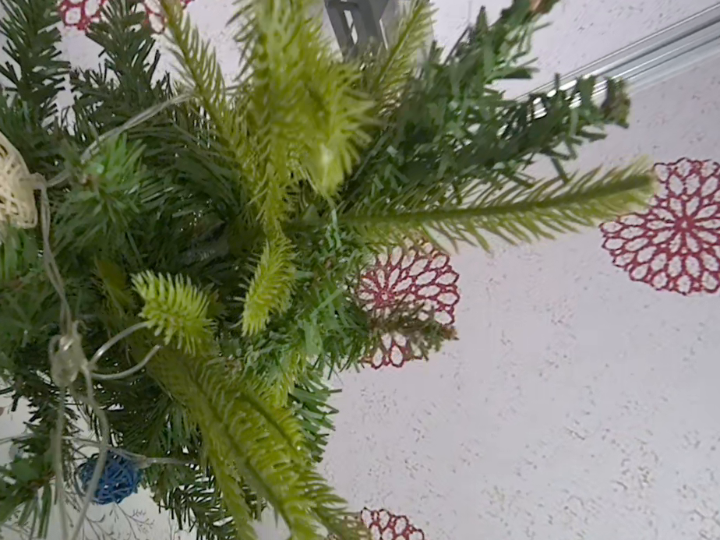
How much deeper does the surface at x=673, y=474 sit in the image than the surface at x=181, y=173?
461 millimeters
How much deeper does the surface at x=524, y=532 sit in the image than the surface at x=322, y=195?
478 millimeters
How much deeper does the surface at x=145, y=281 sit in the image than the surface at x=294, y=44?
22 millimeters
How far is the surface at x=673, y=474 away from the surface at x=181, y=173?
676 millimeters
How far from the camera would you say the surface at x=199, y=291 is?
181 millimeters
